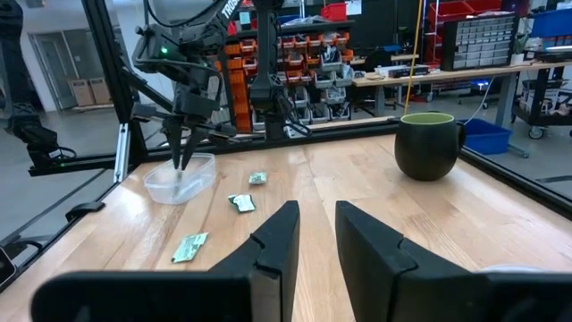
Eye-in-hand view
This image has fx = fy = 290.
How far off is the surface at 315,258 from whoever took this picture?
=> Roughly 353 millimeters.
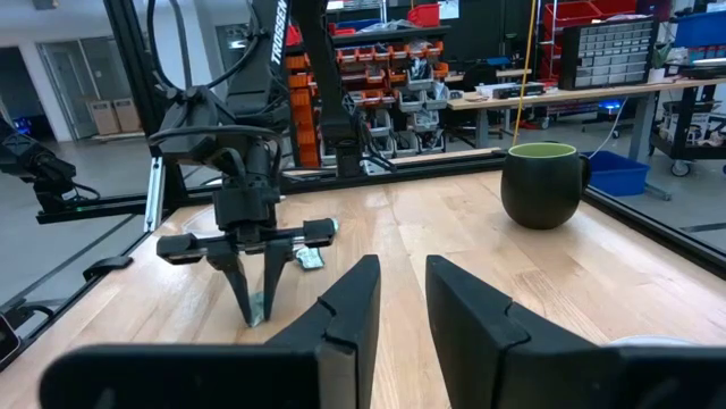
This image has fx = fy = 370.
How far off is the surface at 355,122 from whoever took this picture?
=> Roughly 716 millimeters.
